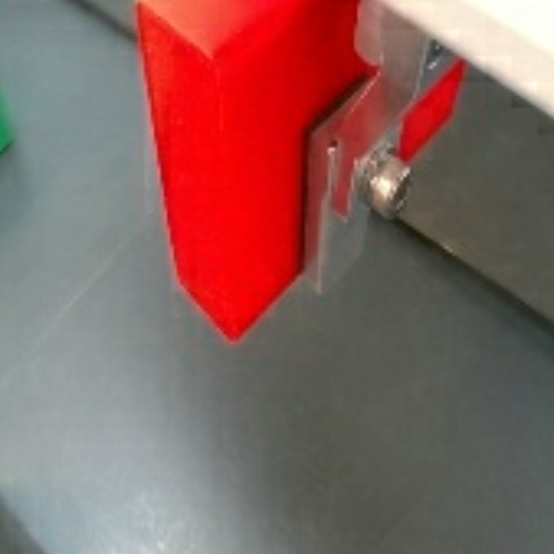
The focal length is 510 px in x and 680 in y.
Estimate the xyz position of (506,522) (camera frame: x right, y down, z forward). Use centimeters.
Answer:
(9.7, 7.8, 21.3)

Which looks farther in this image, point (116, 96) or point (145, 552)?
point (116, 96)

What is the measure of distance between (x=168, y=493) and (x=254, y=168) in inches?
5.57

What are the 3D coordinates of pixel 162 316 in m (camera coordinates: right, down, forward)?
(-0.057, 0.015, 0.254)

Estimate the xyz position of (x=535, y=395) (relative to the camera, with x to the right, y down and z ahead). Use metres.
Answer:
(0.123, 0.042, 0.243)

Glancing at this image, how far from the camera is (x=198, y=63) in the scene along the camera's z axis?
0.310 feet

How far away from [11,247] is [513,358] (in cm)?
26.2

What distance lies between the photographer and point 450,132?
0.267 meters

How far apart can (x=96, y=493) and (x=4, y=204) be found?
0.476 feet

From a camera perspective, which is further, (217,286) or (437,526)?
(437,526)

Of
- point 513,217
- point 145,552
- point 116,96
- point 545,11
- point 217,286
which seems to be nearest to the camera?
point 545,11

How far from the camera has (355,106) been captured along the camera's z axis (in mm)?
111

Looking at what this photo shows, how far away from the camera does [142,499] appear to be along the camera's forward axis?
0.211 metres

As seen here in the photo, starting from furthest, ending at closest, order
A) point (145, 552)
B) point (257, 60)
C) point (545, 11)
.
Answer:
point (145, 552) → point (257, 60) → point (545, 11)

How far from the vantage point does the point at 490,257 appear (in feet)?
0.860

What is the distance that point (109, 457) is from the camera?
21.9cm

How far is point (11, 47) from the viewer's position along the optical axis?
351 millimetres

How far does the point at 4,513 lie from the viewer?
0.199 metres

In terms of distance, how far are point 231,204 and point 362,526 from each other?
14.3cm

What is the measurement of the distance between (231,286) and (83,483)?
0.133m

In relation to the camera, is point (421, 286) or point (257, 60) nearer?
point (257, 60)

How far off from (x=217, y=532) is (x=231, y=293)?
4.49 inches

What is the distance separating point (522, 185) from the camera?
25.4 cm
